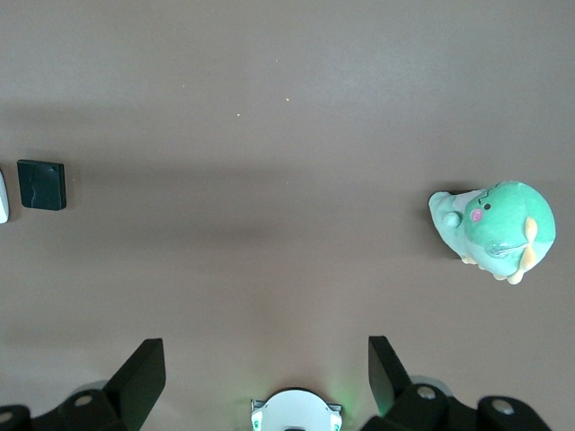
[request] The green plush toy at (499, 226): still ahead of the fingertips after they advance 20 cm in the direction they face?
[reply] yep
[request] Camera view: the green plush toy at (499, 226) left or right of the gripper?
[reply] right
